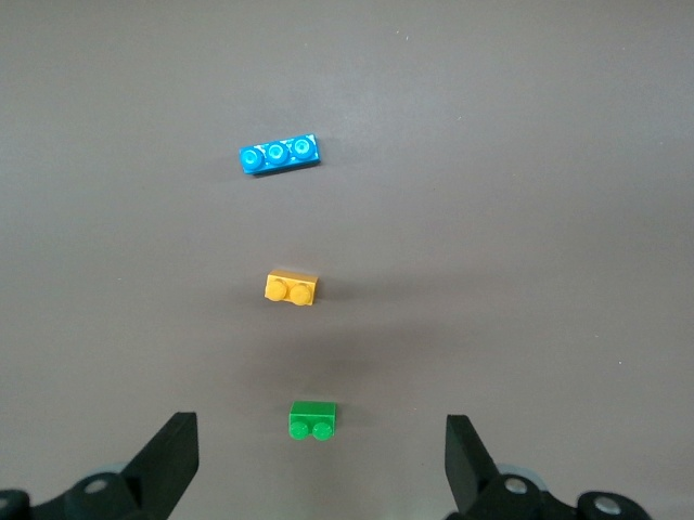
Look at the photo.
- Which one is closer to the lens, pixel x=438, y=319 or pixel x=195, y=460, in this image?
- Pixel x=195, y=460, by the look of it.
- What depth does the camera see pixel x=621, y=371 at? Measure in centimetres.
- The camera is 60.7 centimetres from pixel x=621, y=371.
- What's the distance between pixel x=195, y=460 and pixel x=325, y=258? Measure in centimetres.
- approx 40.6 centimetres
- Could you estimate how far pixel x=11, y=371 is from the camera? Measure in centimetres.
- It's 60.7 centimetres away.
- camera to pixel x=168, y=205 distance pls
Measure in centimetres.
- It's 56.3 centimetres away.
